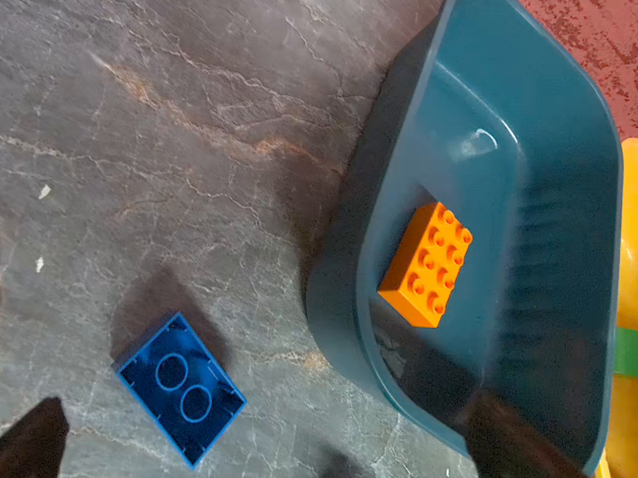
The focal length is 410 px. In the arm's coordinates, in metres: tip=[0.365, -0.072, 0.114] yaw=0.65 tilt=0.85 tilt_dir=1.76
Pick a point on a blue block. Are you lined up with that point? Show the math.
Blue block: pixel (171, 374)
Spot straight below the gripper: (168, 372)
Error right in the picture ≈ 0.002 m
Error up in the picture ≈ -0.001 m
Picture right, in the arm's axes = (cos(yaw), sin(yaw)) = (cos(0.65), sin(0.65)) = (0.796, 0.605)
Picture up, in the arm's axes = (-sin(yaw), cos(yaw)) = (-0.605, 0.796)
Move = error right × picture right + error up × picture up = 0.002 × (0.796, 0.605) + (-0.001) × (-0.605, 0.796) = (0.002, 0.000) m
New position = tip + move = (0.365, -0.072) + (0.002, 0.000) = (0.367, -0.072) m
Distance to move = √(0.002² + 0.000²) = 0.002 m
Lined up (within 0.02 m)? 0.002 < 0.02, so yes
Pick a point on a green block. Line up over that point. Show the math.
Green block: pixel (637, 364)
Spot straight below the gripper: (168, 372)
Error right in the picture ≈ 0.341 m
Error up in the picture ≈ -0.016 m
Picture right, in the arm's axes = (cos(yaw), sin(yaw)) = (cos(0.65), sin(0.65)) = (0.796, 0.605)
Picture up, in the arm's axes = (-sin(yaw), cos(yaw)) = (-0.605, 0.796)
Move = error right × picture right + error up × picture up = 0.341 × (0.796, 0.605) + (-0.016) × (-0.605, 0.796) = (0.281, 0.194) m
New position = tip + move = (0.365, -0.072) + (0.281, 0.194) = (0.646, 0.122) m
Distance to move = √(0.281² + 0.194²) = 0.341 m
Lined up already (within 0.02 m)? 0.341 ≥ 0.02, so no
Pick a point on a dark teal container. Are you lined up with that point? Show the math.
Dark teal container: pixel (491, 136)
Spot straight below the gripper: (168, 372)
Error right in the picture ≈ 0.244 m
Error up in the picture ≈ 0.141 m
Picture right, in the arm's axes = (cos(yaw), sin(yaw)) = (cos(0.65), sin(0.65)) = (0.796, 0.605)
Picture up, in the arm's axes = (-sin(yaw), cos(yaw)) = (-0.605, 0.796)
Move = error right × picture right + error up × picture up = 0.244 × (0.796, 0.605) + 0.141 × (-0.605, 0.796) = (0.109, 0.260) m
New position = tip + move = (0.365, -0.072) + (0.109, 0.260) = (0.474, 0.188) m
Distance to move = √(0.109² + 0.260²) = 0.282 m
Lined up (within 0.02 m)? 0.282 ≥ 0.02, so no
